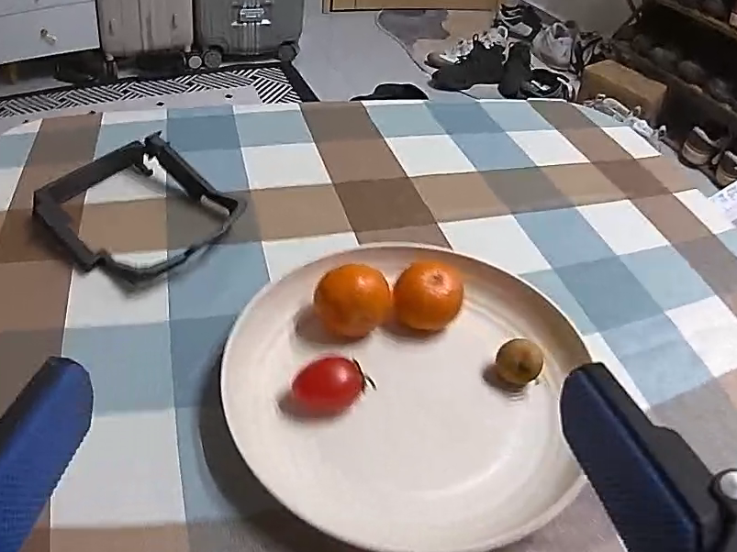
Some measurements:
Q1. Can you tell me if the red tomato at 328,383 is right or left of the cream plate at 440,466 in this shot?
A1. Left

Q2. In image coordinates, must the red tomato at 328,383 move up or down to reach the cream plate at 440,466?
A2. Down

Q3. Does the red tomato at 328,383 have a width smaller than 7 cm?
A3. Yes

